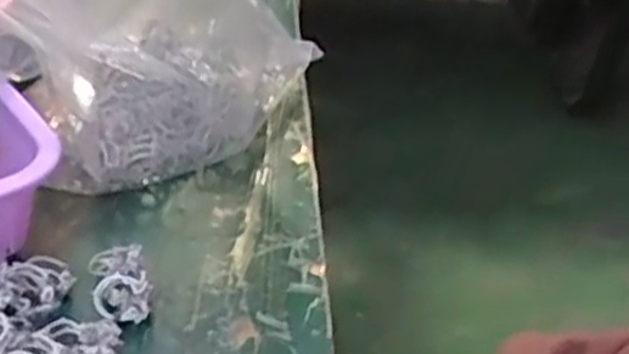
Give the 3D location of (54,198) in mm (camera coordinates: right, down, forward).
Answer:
(-158, 13, 497)

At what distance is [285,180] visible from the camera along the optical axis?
0.543 m

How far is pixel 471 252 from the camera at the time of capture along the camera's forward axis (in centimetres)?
164.2

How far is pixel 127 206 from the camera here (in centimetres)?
51.6

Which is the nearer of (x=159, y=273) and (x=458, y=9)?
(x=159, y=273)

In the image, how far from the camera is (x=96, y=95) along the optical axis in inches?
20.16

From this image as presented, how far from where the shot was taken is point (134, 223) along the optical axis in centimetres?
50.5

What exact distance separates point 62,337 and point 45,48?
0.164m

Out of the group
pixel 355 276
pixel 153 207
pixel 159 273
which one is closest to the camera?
pixel 159 273

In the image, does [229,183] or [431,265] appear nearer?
[229,183]

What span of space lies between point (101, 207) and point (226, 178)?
0.283 feet

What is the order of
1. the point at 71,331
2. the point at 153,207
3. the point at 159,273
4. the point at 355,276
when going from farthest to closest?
the point at 355,276 > the point at 153,207 > the point at 159,273 > the point at 71,331

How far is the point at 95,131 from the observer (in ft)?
1.633

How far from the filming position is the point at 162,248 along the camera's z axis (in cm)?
47.8

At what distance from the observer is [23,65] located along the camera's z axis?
0.494 metres

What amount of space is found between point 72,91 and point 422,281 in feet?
3.869

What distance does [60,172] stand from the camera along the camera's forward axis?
511mm

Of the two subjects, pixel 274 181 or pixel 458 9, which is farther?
pixel 458 9

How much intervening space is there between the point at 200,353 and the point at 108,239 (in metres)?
0.105

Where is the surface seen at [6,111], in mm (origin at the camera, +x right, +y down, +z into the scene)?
(-173, -37, 460)

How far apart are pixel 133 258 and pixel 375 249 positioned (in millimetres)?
1105

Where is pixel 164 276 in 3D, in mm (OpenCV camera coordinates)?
(-84, 56, 462)

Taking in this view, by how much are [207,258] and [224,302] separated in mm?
37
